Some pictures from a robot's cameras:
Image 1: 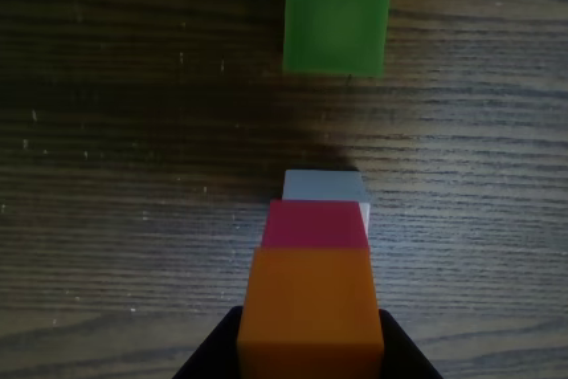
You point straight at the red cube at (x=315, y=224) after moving 0.2 cm right and 1.6 cm up.
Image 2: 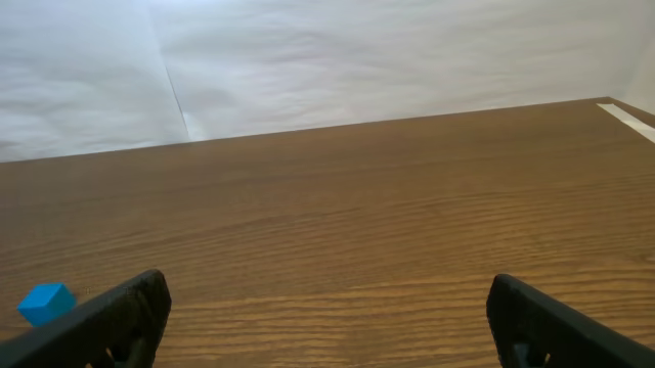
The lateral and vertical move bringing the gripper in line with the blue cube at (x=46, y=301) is 25.4 cm left and 15.8 cm down.
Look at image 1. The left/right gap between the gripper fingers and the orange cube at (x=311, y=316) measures 0.2 cm right.
